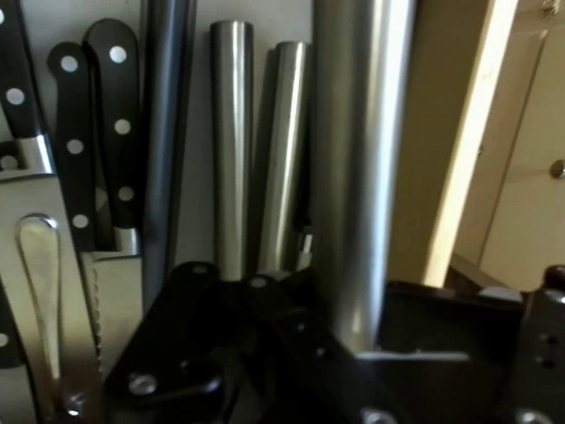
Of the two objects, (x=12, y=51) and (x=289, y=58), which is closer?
(x=12, y=51)

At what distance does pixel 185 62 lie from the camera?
21.0 cm

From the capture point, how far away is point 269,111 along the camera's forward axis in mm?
232

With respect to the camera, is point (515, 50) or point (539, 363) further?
point (515, 50)

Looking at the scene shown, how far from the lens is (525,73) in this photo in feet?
2.387

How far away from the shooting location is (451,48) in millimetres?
194

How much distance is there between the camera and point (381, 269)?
124mm

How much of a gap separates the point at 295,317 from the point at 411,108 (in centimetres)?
15.4

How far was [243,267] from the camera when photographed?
235 mm

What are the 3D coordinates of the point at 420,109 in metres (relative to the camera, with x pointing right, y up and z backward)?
(0.067, 0.050, -0.212)

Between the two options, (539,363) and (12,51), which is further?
(12,51)

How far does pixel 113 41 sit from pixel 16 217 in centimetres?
9.7

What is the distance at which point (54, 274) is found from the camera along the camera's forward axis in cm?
21.7

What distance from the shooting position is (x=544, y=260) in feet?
2.344

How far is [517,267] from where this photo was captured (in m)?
0.761

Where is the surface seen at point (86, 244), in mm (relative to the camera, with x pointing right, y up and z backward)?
(-103, -17, -222)

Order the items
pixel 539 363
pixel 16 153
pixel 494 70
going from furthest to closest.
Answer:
1. pixel 16 153
2. pixel 494 70
3. pixel 539 363

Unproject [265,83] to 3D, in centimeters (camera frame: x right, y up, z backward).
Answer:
(-0.9, 6.9, -23.2)

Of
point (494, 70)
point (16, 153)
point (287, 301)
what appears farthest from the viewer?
point (16, 153)

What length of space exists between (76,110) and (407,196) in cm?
16.7

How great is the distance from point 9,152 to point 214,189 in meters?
0.100

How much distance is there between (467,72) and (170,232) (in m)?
0.169

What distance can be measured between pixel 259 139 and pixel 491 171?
682mm
